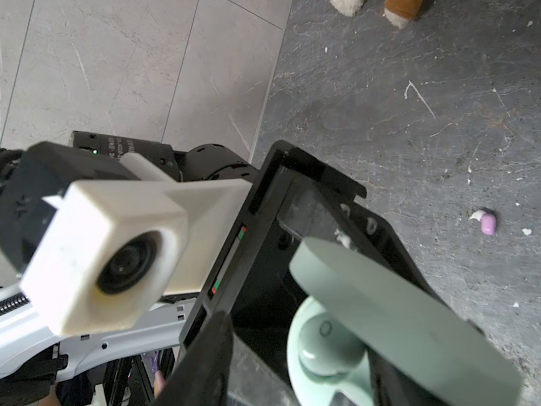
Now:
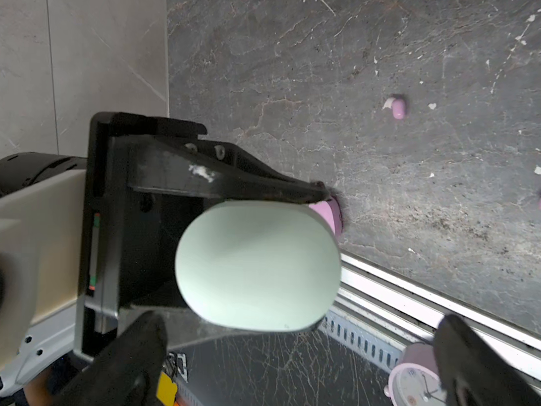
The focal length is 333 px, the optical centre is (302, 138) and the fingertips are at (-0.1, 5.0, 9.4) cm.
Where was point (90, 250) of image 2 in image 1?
[226, 257]
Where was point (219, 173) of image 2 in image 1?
[360, 253]
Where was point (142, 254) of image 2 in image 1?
[262, 287]
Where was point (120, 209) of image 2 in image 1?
[262, 235]
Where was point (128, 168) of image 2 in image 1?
[283, 201]
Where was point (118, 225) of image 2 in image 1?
[256, 248]
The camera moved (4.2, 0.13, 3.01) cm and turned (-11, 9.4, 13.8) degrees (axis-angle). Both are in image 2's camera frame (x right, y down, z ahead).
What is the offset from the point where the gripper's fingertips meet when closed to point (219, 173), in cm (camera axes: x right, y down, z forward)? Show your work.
In image 1: (360, 253)
Lens distortion: small
Without the rotation = (360, 253) rotated by (11, -9.4, -13.8) degrees = (321, 175)
Shift in x = 321 − 219 = 102 px
Pixels from centre = 321 − 302 = 19 px
Depth = (focal length × move right − pixels from centre × move ahead) ÷ shift = (333 × 4.2 − 19 × 3.01) ÷ 102 = (1398.6 − 57.19) ÷ 102 = 1341.41 ÷ 102 = 13.2 cm
Right of the camera = (x − centre x) × depth ÷ focal length = (219 − 302) × 13.2 ÷ 333 = -3.3 cm
Down from the camera = (y − centre y) × depth ÷ focal length = (173 − 138) × 13.2 ÷ 333 = 1.4 cm
From the fingertips = (right, down, depth) − fingertips = (-3.3, 1.4, 13.2) − (-0.1, 5.0, 9.4) = (-3.2, -3.6, 3.8) cm
If I closed now, would that point be between the fingertips? no
